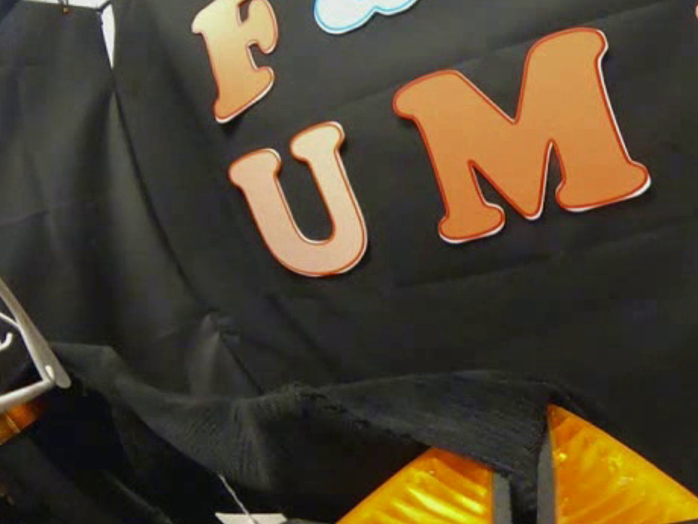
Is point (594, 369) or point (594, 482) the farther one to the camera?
point (594, 369)

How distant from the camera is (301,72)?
3.008ft

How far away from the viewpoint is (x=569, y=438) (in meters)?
0.114

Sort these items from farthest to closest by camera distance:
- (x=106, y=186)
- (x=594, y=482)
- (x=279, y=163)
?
1. (x=106, y=186)
2. (x=279, y=163)
3. (x=594, y=482)

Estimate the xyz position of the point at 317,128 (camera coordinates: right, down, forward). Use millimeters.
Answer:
(-69, -286, 917)

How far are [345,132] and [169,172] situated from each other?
22.14 inches

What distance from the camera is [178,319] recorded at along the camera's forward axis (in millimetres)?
1207

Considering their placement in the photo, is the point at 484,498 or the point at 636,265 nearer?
the point at 484,498

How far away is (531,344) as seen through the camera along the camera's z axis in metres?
0.835

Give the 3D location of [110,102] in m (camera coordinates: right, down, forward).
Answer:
(-0.712, -0.441, 1.193)

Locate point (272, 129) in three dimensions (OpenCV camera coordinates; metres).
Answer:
(-0.173, -0.301, 0.989)

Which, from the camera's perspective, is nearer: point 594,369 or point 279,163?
point 594,369

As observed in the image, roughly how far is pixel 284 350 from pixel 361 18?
0.875m

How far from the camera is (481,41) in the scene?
719 millimetres

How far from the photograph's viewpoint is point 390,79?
0.821m

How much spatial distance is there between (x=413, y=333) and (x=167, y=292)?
65.2cm

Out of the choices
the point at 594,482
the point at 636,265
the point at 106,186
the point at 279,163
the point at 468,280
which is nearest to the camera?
the point at 594,482

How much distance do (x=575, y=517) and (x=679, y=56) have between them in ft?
2.607

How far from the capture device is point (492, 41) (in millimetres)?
709

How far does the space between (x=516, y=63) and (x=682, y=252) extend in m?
0.460

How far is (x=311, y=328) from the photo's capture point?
1.102m

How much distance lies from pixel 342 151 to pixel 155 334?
71.1cm

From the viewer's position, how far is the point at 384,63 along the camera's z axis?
0.821m
